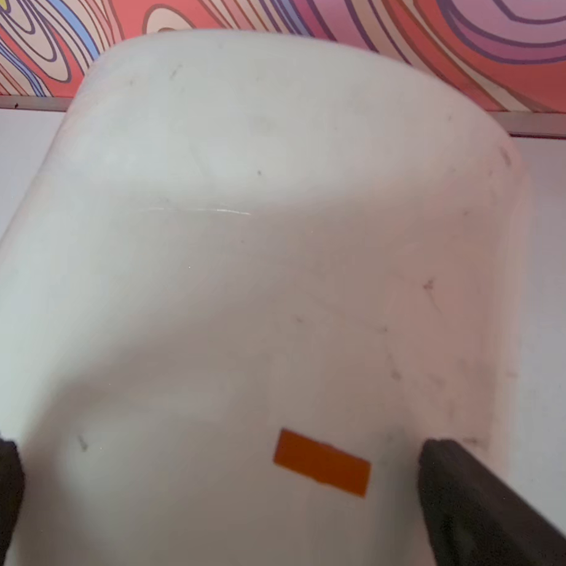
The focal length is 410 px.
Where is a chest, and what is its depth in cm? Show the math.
Pixel: (264, 244)
Endpoints: (1, 241), (500, 462)
Apparent size = sqrt((500 - 1)**2 + (462 - 241)**2) = 546 px
Real size ~ 15.5 cm
Depth = focal length * real size / apparent size = 410 * 15.5 / 546 = 11.6 cm
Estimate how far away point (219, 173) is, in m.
0.125
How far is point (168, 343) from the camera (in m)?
0.103
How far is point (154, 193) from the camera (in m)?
0.125
